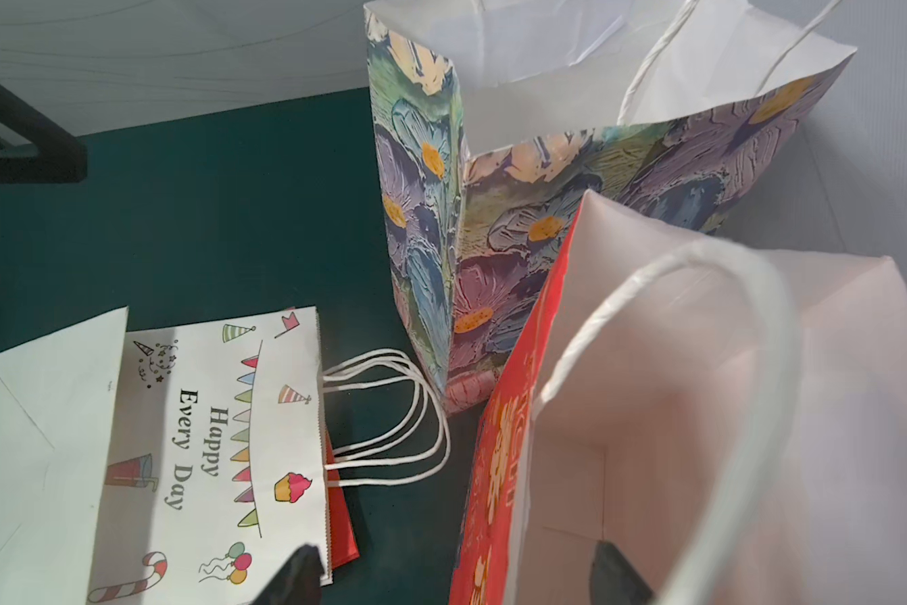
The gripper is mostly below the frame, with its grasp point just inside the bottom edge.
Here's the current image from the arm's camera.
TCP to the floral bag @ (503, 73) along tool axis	21 cm
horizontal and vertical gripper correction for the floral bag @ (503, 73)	3 cm to the right; 9 cm up
